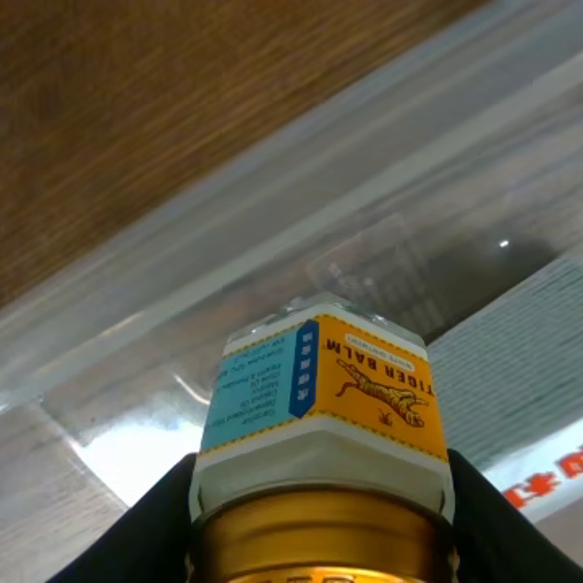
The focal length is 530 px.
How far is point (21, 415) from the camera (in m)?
0.166
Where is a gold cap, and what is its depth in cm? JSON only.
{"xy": [310, 535], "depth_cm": 7.1}
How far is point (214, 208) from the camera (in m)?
0.141
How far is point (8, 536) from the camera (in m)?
0.189
